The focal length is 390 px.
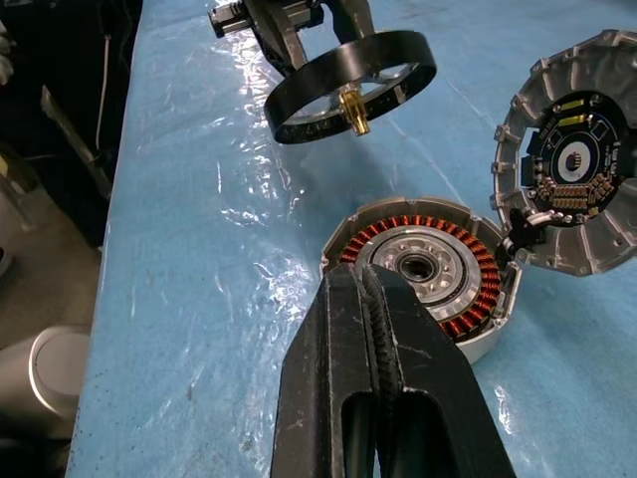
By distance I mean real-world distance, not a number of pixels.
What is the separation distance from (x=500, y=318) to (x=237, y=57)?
415 mm

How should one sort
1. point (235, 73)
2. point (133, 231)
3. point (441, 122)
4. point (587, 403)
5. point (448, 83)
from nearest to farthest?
point (587, 403) → point (133, 231) → point (441, 122) → point (448, 83) → point (235, 73)

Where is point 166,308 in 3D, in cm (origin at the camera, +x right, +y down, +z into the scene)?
(-8.5, 3.9, 22.5)

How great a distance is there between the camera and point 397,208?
0.225 meters

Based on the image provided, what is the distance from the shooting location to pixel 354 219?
21.7cm

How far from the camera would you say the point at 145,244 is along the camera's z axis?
262mm

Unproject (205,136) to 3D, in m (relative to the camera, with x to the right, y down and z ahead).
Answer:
(-0.097, -0.093, 0.349)

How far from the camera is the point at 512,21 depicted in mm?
442

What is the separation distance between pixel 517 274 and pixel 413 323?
130mm

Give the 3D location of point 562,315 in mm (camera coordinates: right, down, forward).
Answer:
(124, 37, 196)

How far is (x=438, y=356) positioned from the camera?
6.6 centimetres

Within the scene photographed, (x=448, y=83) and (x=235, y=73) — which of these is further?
(x=235, y=73)

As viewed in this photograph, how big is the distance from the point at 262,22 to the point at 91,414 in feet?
0.694

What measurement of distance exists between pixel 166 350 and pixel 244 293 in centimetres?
5.1

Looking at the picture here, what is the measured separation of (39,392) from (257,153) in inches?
9.60

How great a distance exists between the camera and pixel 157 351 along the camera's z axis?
20.6cm

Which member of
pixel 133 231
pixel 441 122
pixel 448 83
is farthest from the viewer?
pixel 448 83

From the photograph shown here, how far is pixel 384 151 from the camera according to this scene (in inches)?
12.02

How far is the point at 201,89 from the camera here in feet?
1.348

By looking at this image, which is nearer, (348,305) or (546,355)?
(348,305)

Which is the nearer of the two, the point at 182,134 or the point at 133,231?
the point at 133,231

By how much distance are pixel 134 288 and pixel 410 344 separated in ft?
0.696

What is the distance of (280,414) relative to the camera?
0.202 feet
